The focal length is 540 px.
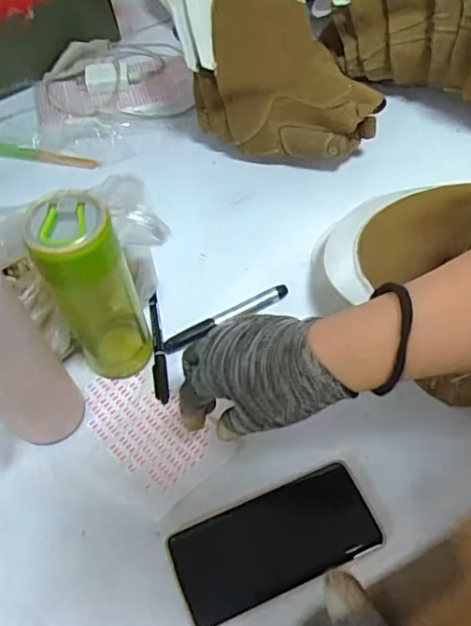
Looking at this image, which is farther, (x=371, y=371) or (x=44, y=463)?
(x=44, y=463)

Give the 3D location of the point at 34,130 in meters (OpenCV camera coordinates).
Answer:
(-0.267, -0.243, 0.727)

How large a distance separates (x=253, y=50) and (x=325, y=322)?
419 millimetres

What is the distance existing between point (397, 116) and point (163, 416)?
0.513 metres

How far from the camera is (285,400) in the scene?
35.8cm

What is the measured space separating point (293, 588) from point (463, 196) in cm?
34.9

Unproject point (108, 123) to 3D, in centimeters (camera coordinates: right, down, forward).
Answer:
(-16.9, -25.3, 73.0)

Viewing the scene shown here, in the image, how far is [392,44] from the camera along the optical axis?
70.3 centimetres

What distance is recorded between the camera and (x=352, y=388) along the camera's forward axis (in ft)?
1.129

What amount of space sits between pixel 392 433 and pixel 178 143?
473 millimetres

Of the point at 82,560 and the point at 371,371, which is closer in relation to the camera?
the point at 371,371

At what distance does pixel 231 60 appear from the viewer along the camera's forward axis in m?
0.620

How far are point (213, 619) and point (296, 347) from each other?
0.216 m

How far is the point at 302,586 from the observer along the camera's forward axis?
1.350 feet

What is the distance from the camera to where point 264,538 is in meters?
0.432

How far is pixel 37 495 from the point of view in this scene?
46.7 centimetres

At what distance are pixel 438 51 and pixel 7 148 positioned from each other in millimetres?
562

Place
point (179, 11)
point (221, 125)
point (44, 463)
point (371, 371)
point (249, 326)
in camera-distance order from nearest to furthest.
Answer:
1. point (371, 371)
2. point (249, 326)
3. point (44, 463)
4. point (179, 11)
5. point (221, 125)

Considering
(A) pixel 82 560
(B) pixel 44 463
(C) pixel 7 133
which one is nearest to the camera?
(A) pixel 82 560

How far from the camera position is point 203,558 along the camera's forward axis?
0.421m

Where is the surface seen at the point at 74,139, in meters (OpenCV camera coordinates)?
(-0.215, -0.231, 0.728)

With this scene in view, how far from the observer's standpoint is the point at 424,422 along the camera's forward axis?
47.9cm

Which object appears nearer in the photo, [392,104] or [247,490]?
[247,490]
